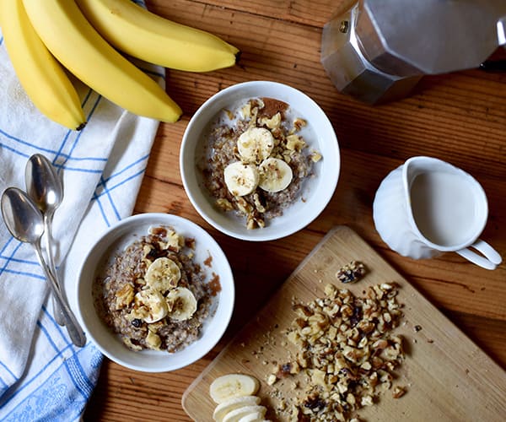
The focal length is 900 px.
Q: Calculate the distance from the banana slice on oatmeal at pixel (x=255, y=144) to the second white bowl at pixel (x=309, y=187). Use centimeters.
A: 6.1
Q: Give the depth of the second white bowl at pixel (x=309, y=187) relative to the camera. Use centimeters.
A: 76.9
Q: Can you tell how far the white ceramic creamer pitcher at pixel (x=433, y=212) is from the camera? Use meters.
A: 0.756
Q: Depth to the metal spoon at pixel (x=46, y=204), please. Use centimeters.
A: 77.2
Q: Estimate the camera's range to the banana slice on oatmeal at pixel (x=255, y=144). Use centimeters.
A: 75.0
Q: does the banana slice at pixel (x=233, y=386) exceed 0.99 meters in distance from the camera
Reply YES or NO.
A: NO.
